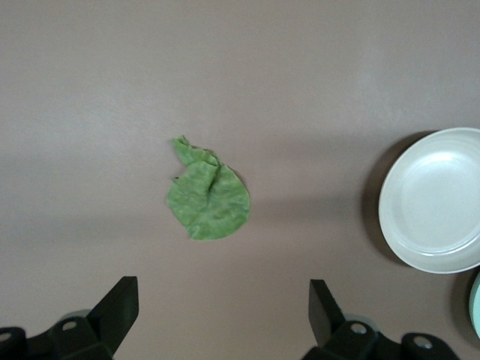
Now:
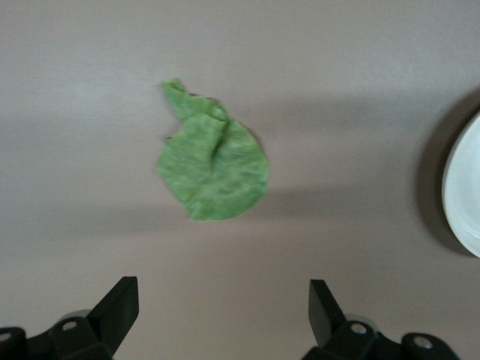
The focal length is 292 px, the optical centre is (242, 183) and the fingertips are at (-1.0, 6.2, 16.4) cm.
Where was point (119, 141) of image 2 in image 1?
[139, 180]
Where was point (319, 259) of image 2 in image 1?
[292, 270]
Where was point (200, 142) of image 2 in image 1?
[199, 181]
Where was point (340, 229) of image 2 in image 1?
[307, 246]
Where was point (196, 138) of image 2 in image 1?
[197, 178]
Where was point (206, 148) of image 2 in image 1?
[203, 185]
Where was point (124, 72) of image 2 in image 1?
[143, 131]
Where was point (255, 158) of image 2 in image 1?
[239, 192]
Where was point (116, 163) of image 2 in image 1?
[136, 196]
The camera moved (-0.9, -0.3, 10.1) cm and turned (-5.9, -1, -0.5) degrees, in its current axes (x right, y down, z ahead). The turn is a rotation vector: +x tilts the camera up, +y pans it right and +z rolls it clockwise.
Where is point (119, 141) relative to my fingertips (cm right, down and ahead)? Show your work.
Match in image 1: (139, 180)
Lens distortion: small
With the camera's turn undone = (139, 180) rotated by (5.9, 1, 0.5) degrees = (144, 149)
Shift in x = 144 - 119 = 25 px
Pixels from centre = 144 - 242 = -98 px
Depth = (focal length * move right - pixels from centre * move ahead) / shift = (292 * (-0.9) - (-98) * 10.1) / 25 = (-262.8 - (-989.8)) / 25 = 727 / 25 = 29.1 cm
Right of the camera = (x - centre x) * depth / focal length = (119 - 242) * 29.1 / 292 = -12.3 cm
Down from the camera = (y - centre y) * depth / focal length = (141 - 183) * 29.1 / 292 = -4.2 cm
From the fingertips = (right, down, depth) - fingertips = (-12.3, -4.2, 29.1) - (-1.0, 6.2, 16.4) = (-11.3, -10.4, 12.7) cm
Between the fingers? no
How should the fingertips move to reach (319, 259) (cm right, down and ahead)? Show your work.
Match in image 1: (292, 270)
Lens distortion: small
With the camera's turn undone = (292, 270) rotated by (5.9, 1, 0.5) degrees = (295, 239)
Shift in x = 295 - 319 = -24 px
Pixels from centre = 295 - 242 = 53 px
Depth = (focal length * move right - pixels from centre * move ahead) / shift = (292 * (-0.9) - 53 * 10.1) / (-24) = (-262.8 - 535.3) / (-24) = -798.1 / (-24) = 33.3 cm
Right of the camera = (x - centre x) * depth / focal length = (319 - 242) * 33.3 / 292 = 8.8 cm
Down from the camera = (y - centre y) * depth / focal length = (259 - 183) * 33.3 / 292 = 8.7 cm
From the fingertips = (right, down, depth) - fingertips = (8.8, 8.7, 33.3) - (-1.0, 6.2, 16.4) = (9.8, 2.5, 16.9) cm
Between the fingers? no
